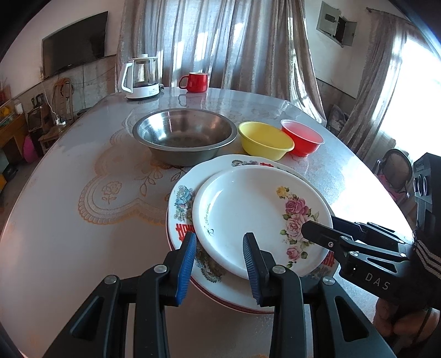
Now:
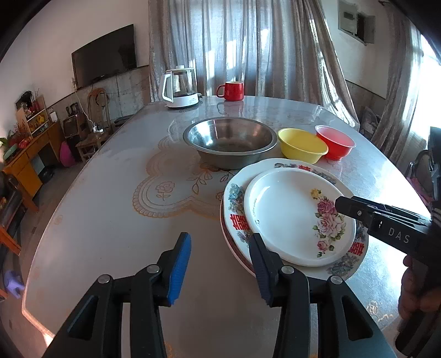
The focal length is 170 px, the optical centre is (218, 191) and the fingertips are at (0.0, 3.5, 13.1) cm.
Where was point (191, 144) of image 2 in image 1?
[139, 139]
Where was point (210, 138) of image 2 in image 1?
[164, 132]
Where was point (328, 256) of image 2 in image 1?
[301, 265]
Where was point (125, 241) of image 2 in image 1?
[70, 252]
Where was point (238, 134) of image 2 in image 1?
[194, 127]
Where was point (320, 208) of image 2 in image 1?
[289, 208]
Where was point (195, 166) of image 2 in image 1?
[145, 163]
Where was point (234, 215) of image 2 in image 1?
[181, 224]
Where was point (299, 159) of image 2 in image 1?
[261, 156]
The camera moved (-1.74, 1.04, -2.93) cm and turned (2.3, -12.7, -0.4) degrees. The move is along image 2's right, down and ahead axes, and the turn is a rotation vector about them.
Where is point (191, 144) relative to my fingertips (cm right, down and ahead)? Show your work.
In image 1: (139, 139)
Lens distortion: too large to triangulate
Estimated depth ≈ 26.7 cm
Right of the camera ≈ -4.6 cm
Down from the camera ≈ -7.7 cm
Offset = (right, down, depth) - fingertips = (-4.6, -7.7, 26.7) - (0.0, 3.5, 13.1) = (-4.6, -11.2, 13.6) cm
Between the fingers? no
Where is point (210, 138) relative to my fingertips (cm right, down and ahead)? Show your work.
In image 1: (164, 132)
Lens distortion: small
Corrected for the turn = (164, 132) rotated by (-2.3, 12.7, 0.4) degrees = (204, 142)
Parallax in x = 204 - 210 = -6 px, too small to triangulate
Estimated depth ≈ 33.3 cm
Right of the camera ≈ -1.7 cm
Down from the camera ≈ -10.9 cm
Offset = (right, down, depth) - fingertips = (-1.7, -10.9, 33.3) - (0.0, 3.5, 13.1) = (-1.7, -14.4, 20.2) cm
Between the fingers? no
